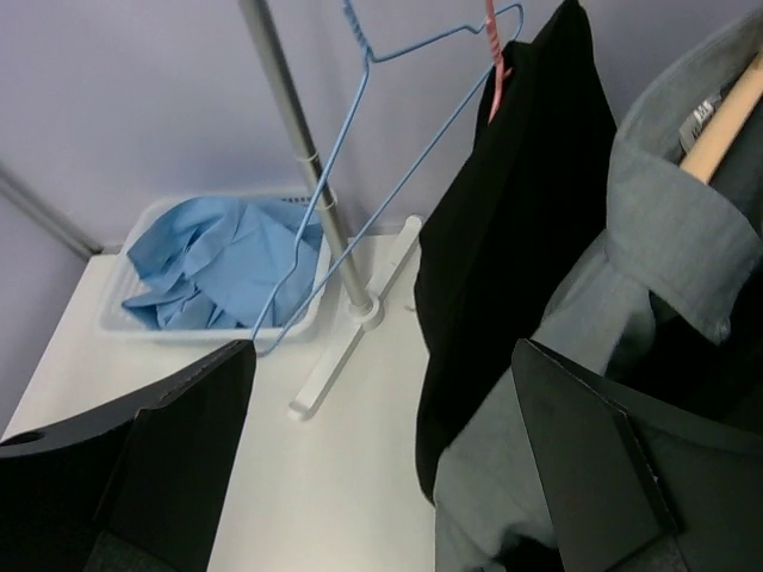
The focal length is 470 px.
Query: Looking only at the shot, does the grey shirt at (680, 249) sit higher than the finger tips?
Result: yes
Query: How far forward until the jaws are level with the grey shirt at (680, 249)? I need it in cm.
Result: ~5.1 centimetres
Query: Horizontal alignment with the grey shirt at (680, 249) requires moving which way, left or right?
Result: right
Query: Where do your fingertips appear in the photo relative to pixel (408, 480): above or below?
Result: above
